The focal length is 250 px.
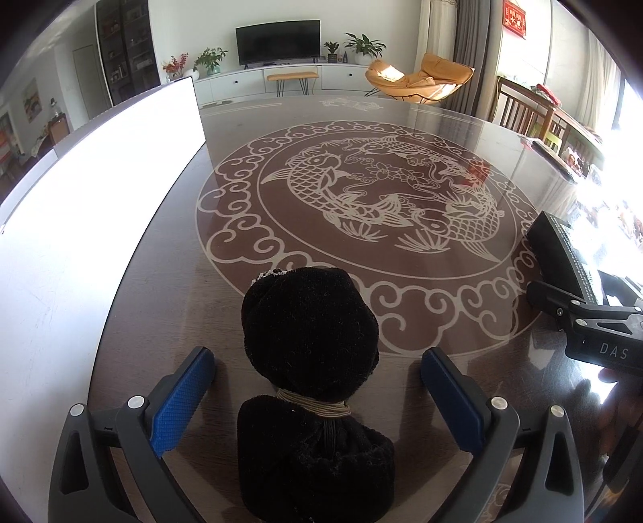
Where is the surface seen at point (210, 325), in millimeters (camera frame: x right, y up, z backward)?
(-57, -25, -125)

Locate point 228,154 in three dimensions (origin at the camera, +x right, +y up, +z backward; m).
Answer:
(-0.100, 0.142, -0.244)

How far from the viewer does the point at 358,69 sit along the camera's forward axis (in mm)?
1865

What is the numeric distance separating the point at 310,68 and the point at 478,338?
9.199 ft

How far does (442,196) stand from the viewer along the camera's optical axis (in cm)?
19.4

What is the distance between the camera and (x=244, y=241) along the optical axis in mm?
160

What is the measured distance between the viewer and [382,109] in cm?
35.8

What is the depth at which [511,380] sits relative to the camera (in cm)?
10.0

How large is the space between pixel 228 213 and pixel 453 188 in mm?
208

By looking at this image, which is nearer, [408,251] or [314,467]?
[314,467]

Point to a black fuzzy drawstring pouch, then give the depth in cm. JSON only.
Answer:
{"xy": [311, 362], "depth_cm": 7.8}

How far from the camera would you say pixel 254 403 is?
3.10 inches

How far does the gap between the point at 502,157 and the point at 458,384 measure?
15.69 inches

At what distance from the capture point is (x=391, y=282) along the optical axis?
0.140 m

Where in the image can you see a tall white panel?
(99, 180)

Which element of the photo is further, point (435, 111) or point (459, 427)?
point (435, 111)

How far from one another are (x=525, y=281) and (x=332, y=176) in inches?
7.33

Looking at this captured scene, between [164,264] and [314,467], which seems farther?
[164,264]

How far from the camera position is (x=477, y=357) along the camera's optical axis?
0.111 meters
